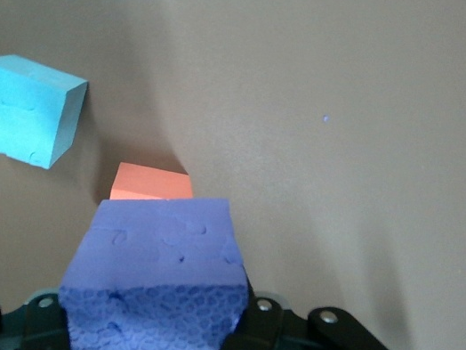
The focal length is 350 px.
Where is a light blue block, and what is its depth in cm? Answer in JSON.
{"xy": [19, 110], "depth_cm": 22.8}
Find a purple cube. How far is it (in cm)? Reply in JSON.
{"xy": [156, 282], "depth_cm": 11.0}
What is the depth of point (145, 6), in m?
0.27
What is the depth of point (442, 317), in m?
0.37
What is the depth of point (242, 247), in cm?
33.6
